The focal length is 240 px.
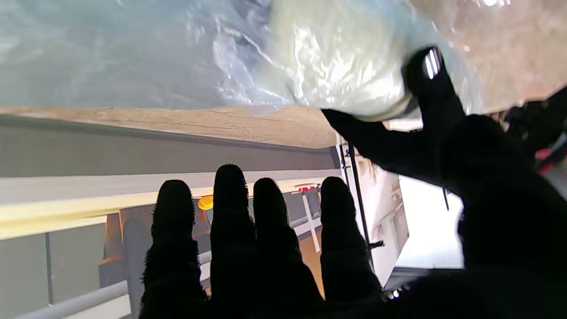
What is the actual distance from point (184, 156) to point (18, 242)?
10.29 inches

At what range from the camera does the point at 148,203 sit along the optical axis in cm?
40.4

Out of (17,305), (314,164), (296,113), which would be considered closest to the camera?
(17,305)

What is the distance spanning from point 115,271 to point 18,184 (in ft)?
0.53

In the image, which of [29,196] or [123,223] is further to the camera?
[123,223]

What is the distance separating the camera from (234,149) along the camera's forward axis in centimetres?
60.7

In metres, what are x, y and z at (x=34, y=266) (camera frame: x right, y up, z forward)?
(-0.291, -0.126, 0.278)

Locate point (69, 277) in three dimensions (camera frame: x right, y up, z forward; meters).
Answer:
(-0.267, -0.148, 0.299)

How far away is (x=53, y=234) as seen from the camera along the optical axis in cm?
29.9

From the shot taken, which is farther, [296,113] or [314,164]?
[314,164]

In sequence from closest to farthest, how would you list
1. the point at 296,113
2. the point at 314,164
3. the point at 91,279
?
the point at 91,279
the point at 296,113
the point at 314,164

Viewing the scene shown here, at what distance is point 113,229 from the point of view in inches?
13.88

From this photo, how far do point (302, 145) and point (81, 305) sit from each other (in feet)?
2.25

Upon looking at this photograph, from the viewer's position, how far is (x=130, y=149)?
408 millimetres

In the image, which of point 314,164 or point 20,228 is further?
point 314,164

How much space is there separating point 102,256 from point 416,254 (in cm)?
393.5

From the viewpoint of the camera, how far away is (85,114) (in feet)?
1.07

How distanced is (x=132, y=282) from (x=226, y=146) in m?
0.33

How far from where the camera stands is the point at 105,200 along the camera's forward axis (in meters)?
0.36

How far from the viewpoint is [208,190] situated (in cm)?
50.6

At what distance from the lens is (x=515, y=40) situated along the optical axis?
0.28 meters

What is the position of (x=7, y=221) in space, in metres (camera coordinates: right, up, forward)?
(-0.314, -0.071, 0.271)

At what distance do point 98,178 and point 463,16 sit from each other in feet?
1.61
